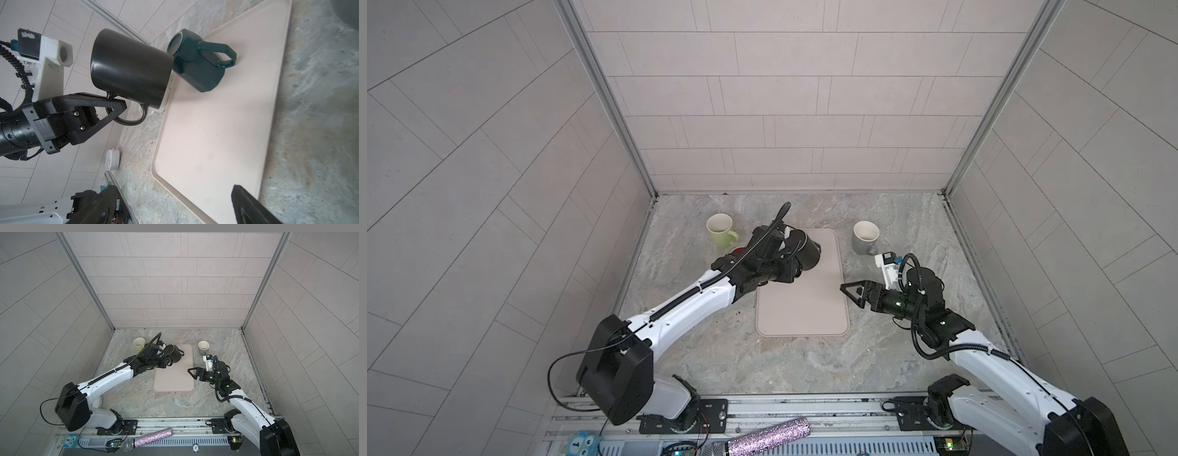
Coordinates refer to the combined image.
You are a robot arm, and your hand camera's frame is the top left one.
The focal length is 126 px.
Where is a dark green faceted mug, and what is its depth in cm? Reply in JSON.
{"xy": [198, 67], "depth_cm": 24.7}
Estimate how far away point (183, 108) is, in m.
0.353
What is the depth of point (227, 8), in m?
0.333
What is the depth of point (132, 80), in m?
0.183
